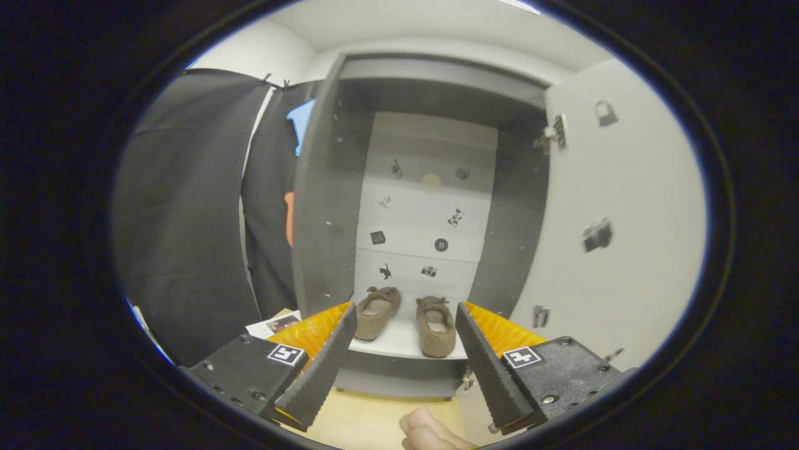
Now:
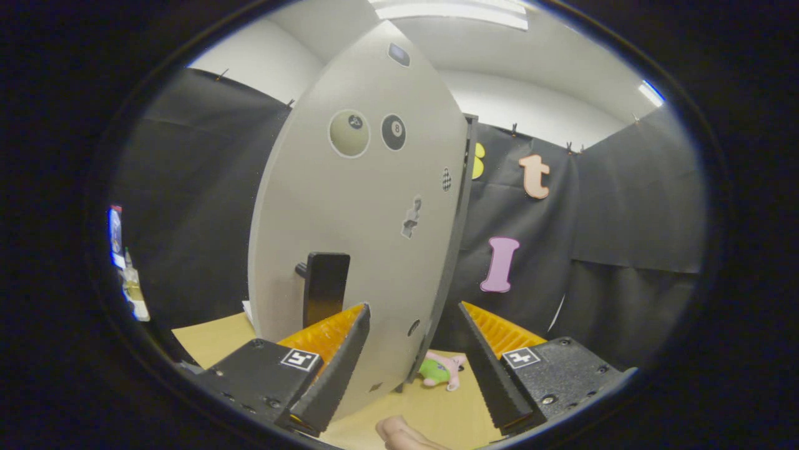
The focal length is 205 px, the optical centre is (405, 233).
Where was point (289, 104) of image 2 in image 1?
[266, 78]
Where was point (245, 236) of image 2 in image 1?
[230, 241]
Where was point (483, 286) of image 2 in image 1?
hidden
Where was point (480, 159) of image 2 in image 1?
hidden
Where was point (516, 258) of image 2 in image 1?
hidden
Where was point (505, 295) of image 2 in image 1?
hidden
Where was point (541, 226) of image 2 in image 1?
hidden
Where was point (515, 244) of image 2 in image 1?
hidden
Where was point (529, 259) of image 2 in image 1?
hidden
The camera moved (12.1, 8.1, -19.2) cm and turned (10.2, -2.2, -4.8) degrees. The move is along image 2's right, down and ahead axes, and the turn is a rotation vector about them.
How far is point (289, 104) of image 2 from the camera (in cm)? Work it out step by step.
Match in image 1: (266, 78)
Lens distortion: too large to triangulate
Depth ≈ 92.8 cm
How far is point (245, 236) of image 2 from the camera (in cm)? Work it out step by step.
Match in image 1: (230, 241)
Lens distortion: too large to triangulate
Depth ≈ 90.1 cm
